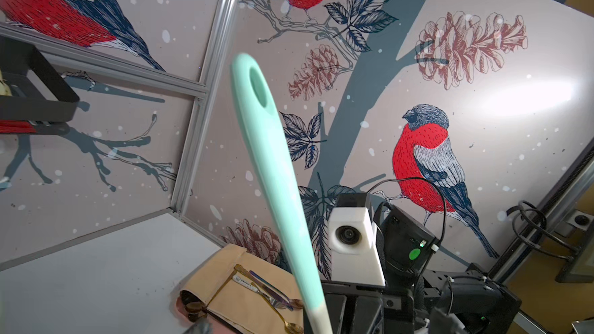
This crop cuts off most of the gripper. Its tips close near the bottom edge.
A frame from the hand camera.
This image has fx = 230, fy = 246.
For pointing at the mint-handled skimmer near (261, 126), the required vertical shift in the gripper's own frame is up.
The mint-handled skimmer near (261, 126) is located 8 centimetres from the end effector's fingertips.
